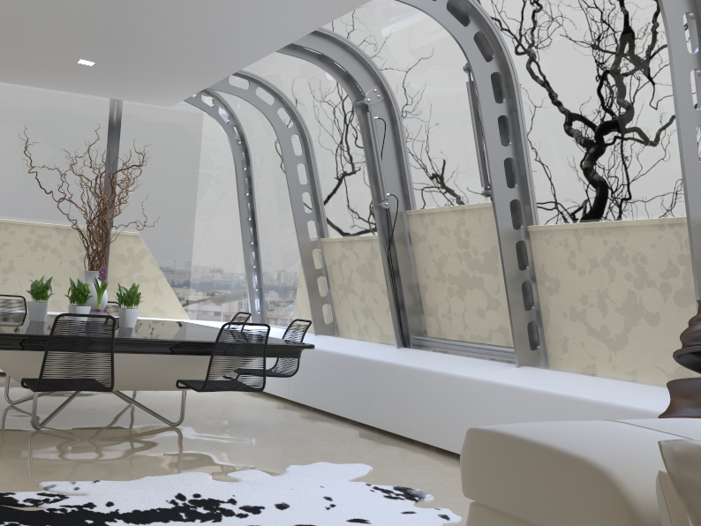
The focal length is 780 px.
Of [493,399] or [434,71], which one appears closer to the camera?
[493,399]

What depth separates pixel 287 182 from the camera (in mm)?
8042

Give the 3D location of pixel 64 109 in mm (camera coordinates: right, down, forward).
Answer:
(-3111, -1667, 8778)

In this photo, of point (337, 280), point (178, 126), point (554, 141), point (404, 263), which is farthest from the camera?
point (178, 126)

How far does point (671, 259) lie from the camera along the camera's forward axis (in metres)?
4.55

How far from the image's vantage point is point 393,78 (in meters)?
6.53

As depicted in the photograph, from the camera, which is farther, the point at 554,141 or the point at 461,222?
the point at 461,222

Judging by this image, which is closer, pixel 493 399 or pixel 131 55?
pixel 493 399

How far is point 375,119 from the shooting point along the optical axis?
660 cm

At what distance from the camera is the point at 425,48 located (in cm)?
599

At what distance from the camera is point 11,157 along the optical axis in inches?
348

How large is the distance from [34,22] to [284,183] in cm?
351

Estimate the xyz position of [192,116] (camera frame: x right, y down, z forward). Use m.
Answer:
(-1.79, -1.65, 9.05)

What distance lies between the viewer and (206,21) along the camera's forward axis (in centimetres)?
536

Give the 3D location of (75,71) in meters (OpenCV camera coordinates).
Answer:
(-2.36, -1.65, 6.91)

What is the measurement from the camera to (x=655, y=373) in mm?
4816

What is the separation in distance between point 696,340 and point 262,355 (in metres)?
2.87

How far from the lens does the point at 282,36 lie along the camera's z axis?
18.1 ft

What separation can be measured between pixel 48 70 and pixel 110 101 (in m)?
1.77

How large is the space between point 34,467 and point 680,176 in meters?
4.12

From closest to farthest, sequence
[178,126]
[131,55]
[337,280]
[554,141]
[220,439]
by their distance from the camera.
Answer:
[554,141]
[220,439]
[131,55]
[337,280]
[178,126]

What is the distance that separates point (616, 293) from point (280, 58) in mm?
3815

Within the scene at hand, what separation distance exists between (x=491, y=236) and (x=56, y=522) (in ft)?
11.8
